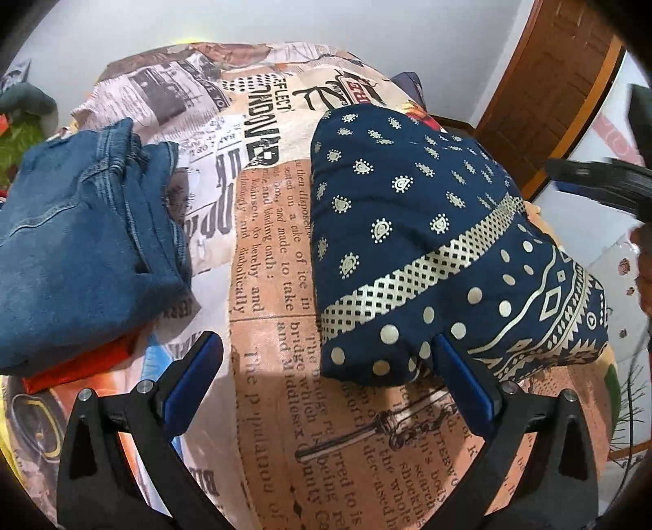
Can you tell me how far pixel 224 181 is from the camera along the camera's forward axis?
0.808 feet

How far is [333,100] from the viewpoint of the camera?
0.363 m

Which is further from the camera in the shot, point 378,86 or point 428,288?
point 378,86

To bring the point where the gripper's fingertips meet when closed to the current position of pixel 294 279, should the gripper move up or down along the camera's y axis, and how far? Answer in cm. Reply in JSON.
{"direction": "up", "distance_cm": 2.4}

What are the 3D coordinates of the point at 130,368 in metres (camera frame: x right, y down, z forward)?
(-0.152, 0.081, 0.136)

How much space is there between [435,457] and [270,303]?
0.143 meters

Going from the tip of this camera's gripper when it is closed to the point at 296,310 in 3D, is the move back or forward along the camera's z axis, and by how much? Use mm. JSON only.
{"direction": "forward", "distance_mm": 26}

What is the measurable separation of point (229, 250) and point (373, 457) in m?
0.173

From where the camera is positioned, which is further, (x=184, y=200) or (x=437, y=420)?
(x=184, y=200)

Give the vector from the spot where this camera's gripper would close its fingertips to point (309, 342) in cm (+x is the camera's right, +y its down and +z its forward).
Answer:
(-1.0, 1.3, 1.7)

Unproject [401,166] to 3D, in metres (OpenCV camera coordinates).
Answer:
(0.043, -0.055, 0.131)

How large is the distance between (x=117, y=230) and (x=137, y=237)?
0.016m

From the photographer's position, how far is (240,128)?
0.266 meters

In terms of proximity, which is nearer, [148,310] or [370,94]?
[148,310]

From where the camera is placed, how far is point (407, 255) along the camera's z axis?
116 mm

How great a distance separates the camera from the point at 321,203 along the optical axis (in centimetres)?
14.7

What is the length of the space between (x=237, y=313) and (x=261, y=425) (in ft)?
0.236

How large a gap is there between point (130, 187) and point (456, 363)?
242 millimetres

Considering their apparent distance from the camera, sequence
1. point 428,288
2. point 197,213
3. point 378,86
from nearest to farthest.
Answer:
point 428,288 → point 197,213 → point 378,86

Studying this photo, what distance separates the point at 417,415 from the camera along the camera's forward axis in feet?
0.400

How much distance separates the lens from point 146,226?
0.465 feet

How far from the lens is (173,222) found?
0.173 metres

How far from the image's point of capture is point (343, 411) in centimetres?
12.2

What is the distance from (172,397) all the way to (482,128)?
243.0 cm

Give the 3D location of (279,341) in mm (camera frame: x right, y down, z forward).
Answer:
(-28, 47, 144)

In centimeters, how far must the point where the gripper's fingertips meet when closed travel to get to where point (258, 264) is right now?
7.0

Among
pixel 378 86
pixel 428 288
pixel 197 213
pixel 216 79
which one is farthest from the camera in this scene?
pixel 378 86
